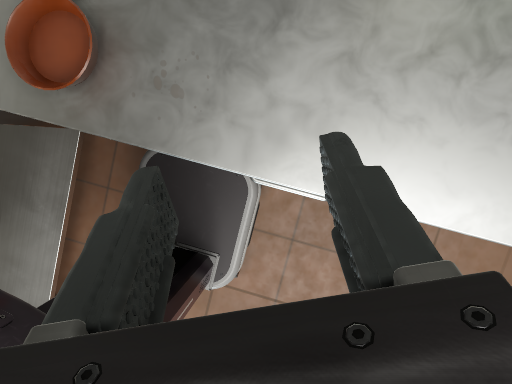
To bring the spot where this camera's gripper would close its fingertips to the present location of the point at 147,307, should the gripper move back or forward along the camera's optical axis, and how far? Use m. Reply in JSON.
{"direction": "back", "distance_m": 0.040}

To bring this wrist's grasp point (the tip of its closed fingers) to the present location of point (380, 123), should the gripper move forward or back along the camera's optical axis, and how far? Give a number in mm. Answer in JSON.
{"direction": "forward", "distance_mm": 370}

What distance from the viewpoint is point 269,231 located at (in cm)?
148.2

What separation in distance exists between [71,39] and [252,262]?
3.599 feet

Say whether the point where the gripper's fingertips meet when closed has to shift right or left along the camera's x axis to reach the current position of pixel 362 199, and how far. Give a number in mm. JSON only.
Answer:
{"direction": "right", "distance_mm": 33}

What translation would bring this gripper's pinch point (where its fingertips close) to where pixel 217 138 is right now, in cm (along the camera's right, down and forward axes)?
(-5.0, -7.2, 40.0)

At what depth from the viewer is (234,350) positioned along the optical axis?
61 millimetres

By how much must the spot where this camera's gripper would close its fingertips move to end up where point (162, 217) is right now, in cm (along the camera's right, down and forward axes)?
(-2.9, 1.3, -1.4)

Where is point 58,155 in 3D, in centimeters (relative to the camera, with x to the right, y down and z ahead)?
(-68.0, -12.6, 133.9)

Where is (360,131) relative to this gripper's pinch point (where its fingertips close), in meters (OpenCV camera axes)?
(0.146, -0.078, 0.374)

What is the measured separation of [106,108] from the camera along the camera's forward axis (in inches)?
22.40

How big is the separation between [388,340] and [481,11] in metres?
0.567

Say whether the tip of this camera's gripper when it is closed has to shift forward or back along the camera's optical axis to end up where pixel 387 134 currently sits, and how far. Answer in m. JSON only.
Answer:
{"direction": "forward", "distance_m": 0.370}

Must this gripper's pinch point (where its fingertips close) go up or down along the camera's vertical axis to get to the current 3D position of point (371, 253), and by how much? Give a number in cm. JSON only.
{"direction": "down", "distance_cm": 1.8}

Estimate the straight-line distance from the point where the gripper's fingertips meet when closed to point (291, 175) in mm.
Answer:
398

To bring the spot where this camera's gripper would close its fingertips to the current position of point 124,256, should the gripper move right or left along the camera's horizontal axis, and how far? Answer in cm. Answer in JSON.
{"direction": "left", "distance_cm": 3.1}

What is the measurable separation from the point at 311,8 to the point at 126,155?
3.807 ft

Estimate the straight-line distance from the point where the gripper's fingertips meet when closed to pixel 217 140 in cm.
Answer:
41.0

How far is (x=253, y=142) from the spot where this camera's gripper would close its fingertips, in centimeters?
40.0

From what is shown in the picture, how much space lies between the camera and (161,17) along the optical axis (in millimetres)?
543
